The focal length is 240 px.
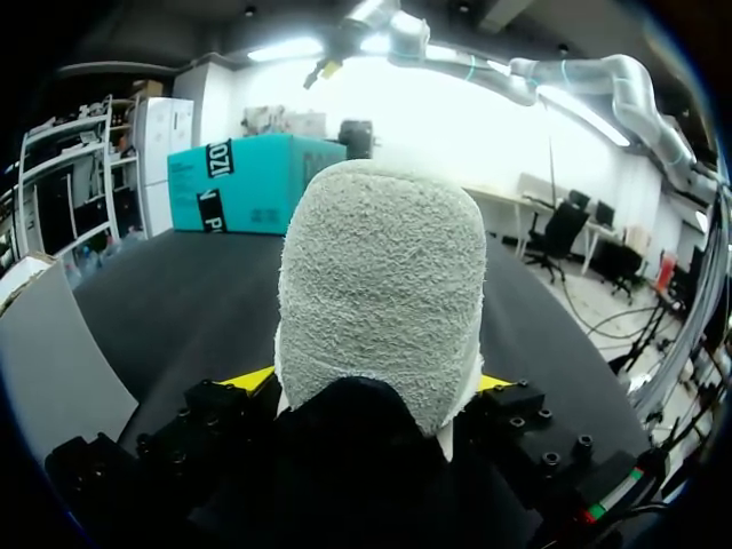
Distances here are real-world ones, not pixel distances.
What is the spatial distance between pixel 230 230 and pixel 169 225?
2.968 metres

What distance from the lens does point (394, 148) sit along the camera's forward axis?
268.7 centimetres

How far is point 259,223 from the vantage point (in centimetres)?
34.9

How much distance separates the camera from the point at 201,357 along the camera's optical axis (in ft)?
0.441

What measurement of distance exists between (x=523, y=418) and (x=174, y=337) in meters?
0.220

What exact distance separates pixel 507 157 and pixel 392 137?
5.156 ft

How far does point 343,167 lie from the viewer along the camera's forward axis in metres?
0.063

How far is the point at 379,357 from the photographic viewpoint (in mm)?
65

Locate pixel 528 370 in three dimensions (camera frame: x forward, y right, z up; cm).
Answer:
(14.7, 12.6, -6.9)

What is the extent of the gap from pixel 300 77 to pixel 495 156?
285.9 cm

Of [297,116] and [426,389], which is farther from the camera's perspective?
[297,116]

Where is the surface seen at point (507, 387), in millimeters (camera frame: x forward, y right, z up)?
(74, 53, -40)

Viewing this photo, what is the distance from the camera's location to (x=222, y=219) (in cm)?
34.9

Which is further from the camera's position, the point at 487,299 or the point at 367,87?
the point at 367,87

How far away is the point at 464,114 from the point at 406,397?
340.0 centimetres

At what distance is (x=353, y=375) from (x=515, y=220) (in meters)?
3.706

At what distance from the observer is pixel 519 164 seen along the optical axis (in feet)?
8.361

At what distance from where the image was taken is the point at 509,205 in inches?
112.10

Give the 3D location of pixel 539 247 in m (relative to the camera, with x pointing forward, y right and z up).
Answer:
(2.264, 2.005, 0.384)

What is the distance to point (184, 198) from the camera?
0.335m

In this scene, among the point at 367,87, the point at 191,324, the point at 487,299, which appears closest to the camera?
the point at 191,324

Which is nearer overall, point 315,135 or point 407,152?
point 315,135

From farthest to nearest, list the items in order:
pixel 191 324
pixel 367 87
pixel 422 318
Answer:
pixel 367 87 → pixel 191 324 → pixel 422 318
